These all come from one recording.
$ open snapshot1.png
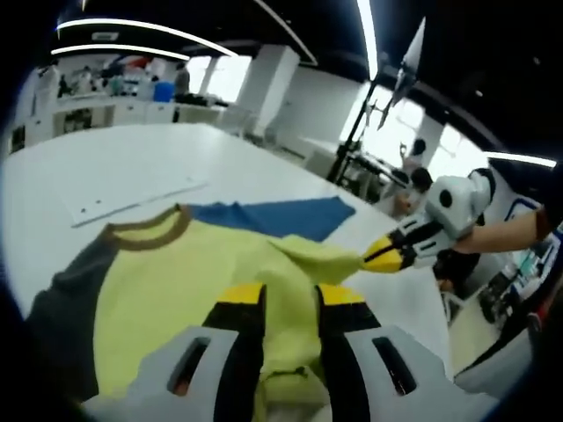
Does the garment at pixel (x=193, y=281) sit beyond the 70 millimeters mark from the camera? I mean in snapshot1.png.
Yes

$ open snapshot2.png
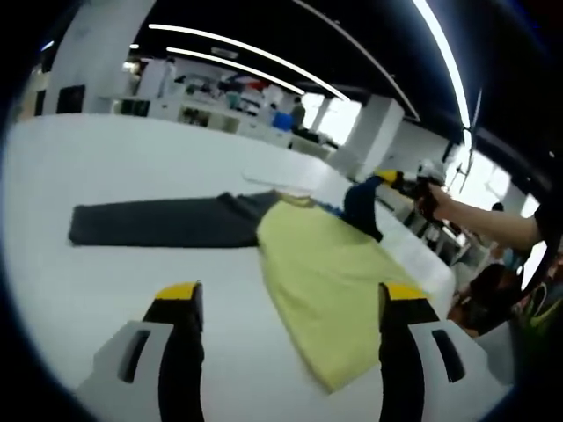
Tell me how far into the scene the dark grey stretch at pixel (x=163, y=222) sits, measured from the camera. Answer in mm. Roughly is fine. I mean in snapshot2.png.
230 millimeters

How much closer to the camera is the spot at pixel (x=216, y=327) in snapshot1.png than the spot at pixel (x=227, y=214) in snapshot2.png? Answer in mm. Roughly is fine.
256 millimeters

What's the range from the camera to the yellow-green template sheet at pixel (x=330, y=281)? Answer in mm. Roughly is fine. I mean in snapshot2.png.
271 millimeters

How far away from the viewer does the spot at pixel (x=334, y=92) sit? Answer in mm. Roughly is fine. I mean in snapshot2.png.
4949 millimeters

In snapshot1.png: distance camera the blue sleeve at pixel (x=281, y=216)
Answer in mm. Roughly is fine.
350 millimeters

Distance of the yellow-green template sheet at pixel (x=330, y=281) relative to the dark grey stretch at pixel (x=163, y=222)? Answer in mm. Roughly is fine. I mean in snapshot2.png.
271 millimeters

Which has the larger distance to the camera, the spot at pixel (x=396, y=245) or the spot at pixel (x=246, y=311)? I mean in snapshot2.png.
The spot at pixel (x=396, y=245)

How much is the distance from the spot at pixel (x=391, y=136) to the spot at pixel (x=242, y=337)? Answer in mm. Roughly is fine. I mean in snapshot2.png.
4961 millimeters

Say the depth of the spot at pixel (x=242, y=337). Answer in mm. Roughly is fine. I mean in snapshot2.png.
150 millimeters

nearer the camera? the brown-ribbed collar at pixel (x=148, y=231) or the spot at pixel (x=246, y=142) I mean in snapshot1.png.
The brown-ribbed collar at pixel (x=148, y=231)

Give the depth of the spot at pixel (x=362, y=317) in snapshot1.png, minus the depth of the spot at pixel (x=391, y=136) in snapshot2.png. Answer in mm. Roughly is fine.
-3871 millimeters

